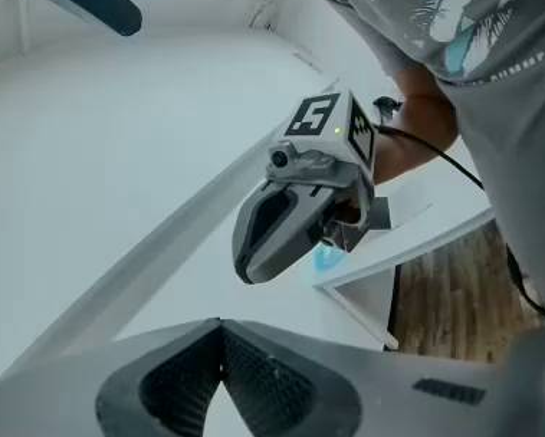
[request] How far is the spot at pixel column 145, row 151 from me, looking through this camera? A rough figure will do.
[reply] 0.74 metres, roughly.
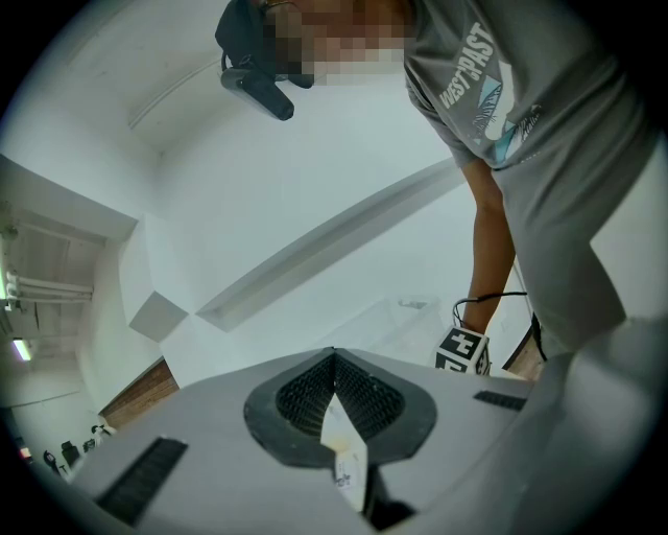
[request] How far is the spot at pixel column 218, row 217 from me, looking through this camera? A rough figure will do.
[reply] 0.67 metres, roughly.
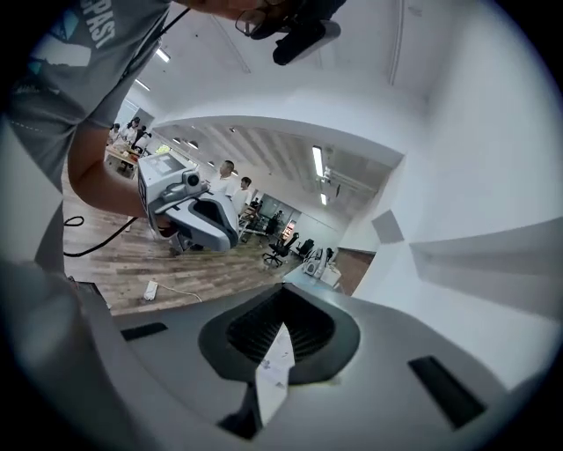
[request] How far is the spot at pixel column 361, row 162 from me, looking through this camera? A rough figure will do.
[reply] 2.56 metres, roughly.
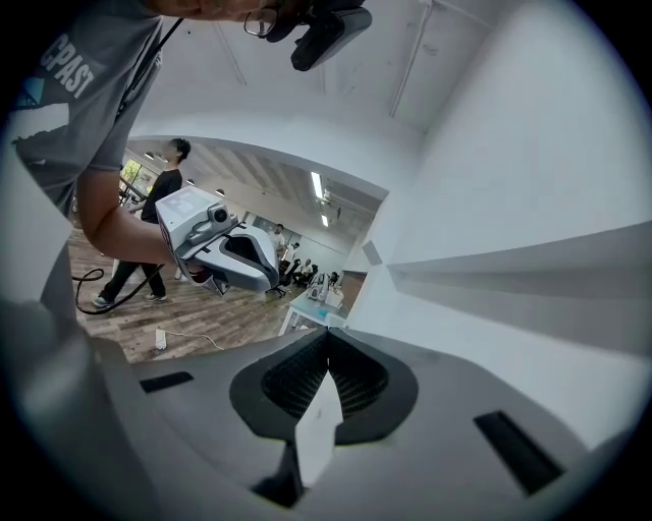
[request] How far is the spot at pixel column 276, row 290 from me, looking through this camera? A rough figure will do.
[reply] 4.23 metres, roughly.
